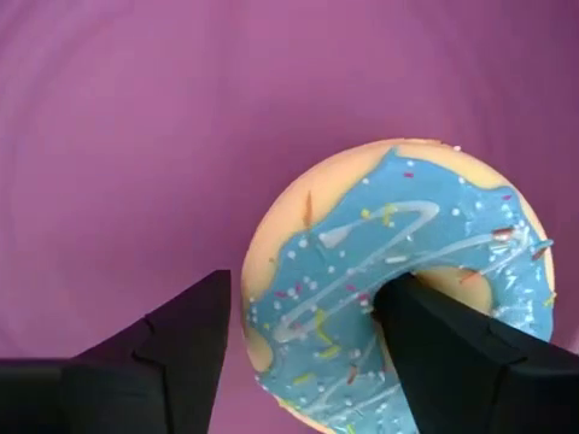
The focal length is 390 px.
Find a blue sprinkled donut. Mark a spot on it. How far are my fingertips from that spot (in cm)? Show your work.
Where the fingertips would meet: pixel (308, 289), depth ~ 11.0 cm
Blue sprinkled donut: pixel (415, 221), depth ~ 8.2 cm
Forward = object depth - fingertip depth = 8.2 - 11.0 = -2.8 cm
Right of the fingertips ~ 2.0 cm
Down from the fingertips ~ -1.9 cm
Distance = sqrt(forward**2 + right**2 + down**2) = sqrt((-2.8)**2 + 2.0**2 + (-1.9)**2) = 3.9 cm
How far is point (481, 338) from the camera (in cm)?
6.5
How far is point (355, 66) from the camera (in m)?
0.105
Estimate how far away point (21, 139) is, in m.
0.101
